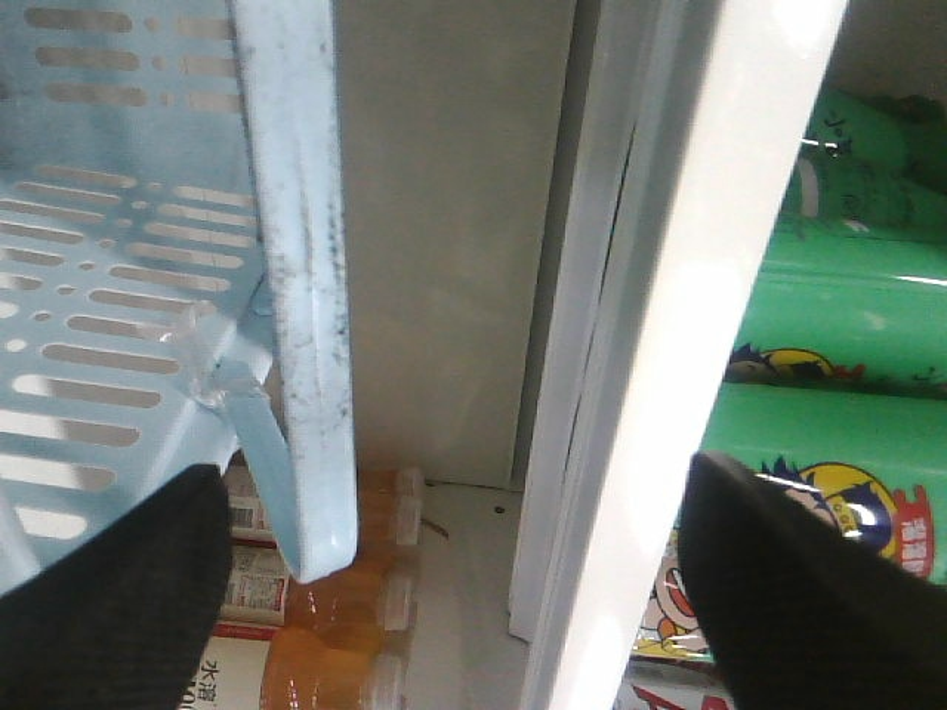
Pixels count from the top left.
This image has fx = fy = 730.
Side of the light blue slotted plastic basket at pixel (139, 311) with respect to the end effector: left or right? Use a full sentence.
With respect to the fingers, the light blue slotted plastic basket at pixel (139, 311) is located on the left.
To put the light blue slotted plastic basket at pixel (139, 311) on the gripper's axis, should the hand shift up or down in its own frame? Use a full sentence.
In gripper coordinates, pointing straight at the light blue slotted plastic basket at pixel (139, 311) requires the gripper to move down.
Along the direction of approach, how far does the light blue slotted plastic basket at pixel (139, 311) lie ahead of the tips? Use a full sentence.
To be level with the light blue slotted plastic basket at pixel (139, 311), the gripper must still advance 170 millimeters.
